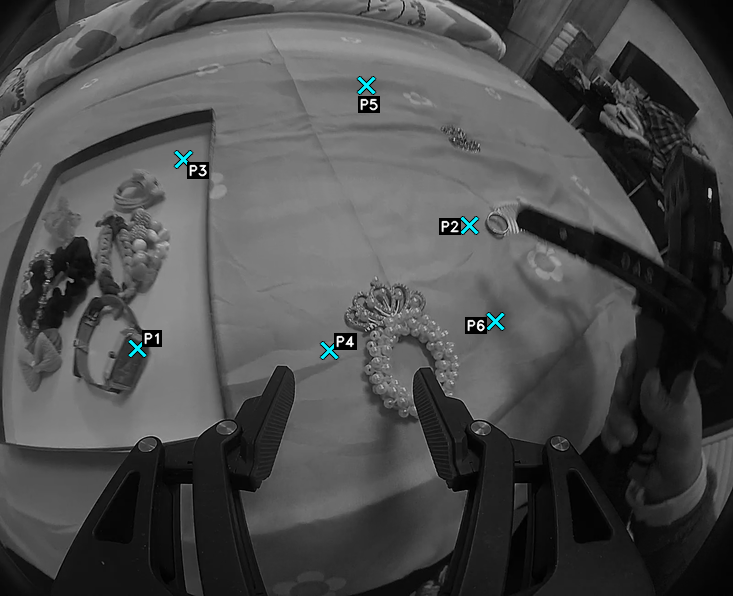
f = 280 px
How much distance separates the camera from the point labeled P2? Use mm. About 232 mm
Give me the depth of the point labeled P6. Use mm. About 190 mm
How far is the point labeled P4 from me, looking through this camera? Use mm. About 158 mm
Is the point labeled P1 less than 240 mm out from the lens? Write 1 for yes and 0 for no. 1
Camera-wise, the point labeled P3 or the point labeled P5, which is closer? The point labeled P3
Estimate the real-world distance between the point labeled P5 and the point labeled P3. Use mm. About 276 mm
